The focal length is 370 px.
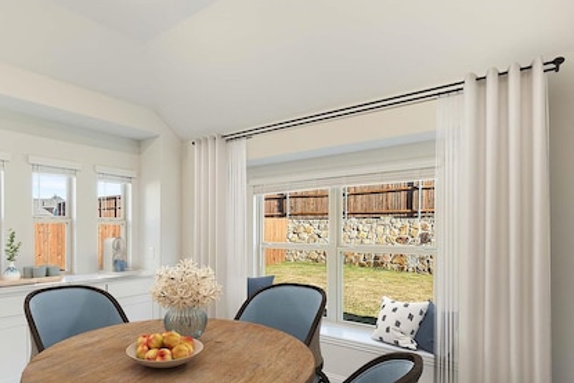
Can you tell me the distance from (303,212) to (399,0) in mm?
2005

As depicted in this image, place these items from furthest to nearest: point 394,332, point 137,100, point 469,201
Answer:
1. point 137,100
2. point 394,332
3. point 469,201

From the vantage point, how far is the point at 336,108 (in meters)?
3.18

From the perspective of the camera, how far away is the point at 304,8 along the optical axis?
8.55ft

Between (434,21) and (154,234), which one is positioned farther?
(154,234)

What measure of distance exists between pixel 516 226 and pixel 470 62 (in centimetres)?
104

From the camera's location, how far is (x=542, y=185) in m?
2.30

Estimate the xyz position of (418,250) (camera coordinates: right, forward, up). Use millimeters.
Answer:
(1029, 3175, -496)

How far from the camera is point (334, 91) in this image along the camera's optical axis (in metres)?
3.10

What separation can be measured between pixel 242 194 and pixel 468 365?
7.47 feet

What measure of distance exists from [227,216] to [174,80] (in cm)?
139

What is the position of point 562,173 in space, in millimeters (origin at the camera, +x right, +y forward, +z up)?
(1540, 2420, 83)

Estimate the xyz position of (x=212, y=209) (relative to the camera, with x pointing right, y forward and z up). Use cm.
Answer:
(-79, 378, -19)

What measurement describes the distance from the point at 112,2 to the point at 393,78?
2.06 metres

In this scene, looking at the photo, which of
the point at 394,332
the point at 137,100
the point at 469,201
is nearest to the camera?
the point at 469,201

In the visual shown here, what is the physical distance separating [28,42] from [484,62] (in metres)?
3.19

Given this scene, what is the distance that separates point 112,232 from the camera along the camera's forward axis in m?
4.00

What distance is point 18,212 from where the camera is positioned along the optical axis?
3.15m

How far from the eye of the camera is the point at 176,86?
3.52 meters

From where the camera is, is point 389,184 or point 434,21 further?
point 389,184

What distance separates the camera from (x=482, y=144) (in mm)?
2524

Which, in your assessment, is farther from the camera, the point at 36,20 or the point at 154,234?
the point at 154,234

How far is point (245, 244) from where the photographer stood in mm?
3692
